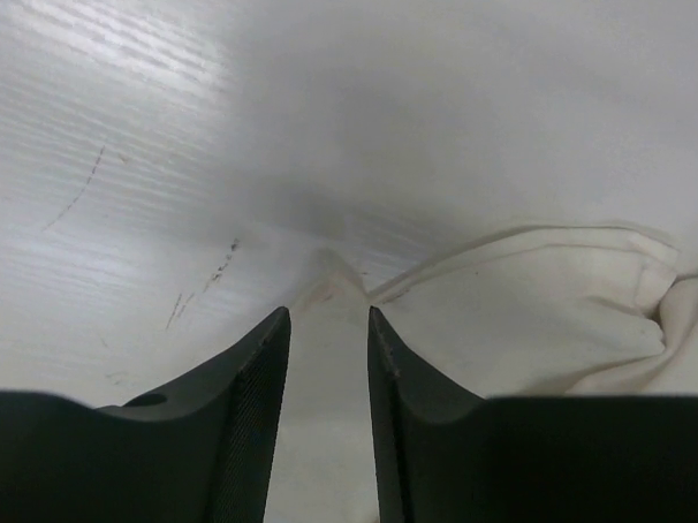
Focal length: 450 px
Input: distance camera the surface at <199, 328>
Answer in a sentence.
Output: The photo places the surface at <199, 328> at a depth of 17.7 cm.
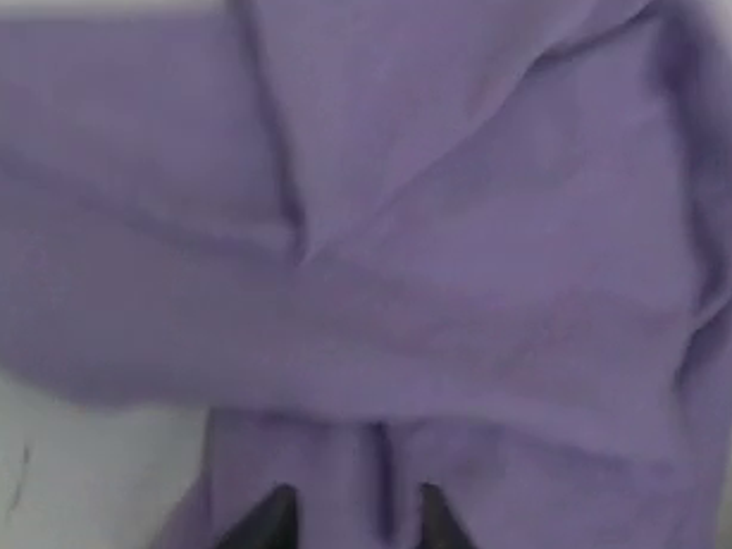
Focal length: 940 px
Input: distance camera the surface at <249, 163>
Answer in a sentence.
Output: The photo places the surface at <249, 163> at a depth of 30.6 cm.
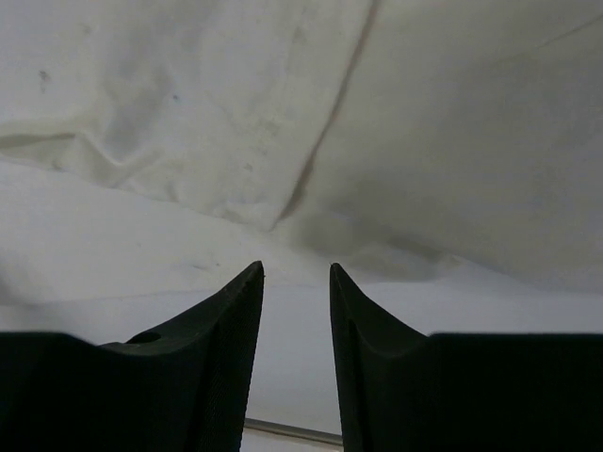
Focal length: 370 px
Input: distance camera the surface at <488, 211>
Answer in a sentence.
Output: The photo places the surface at <488, 211> at a depth of 13.5 cm.
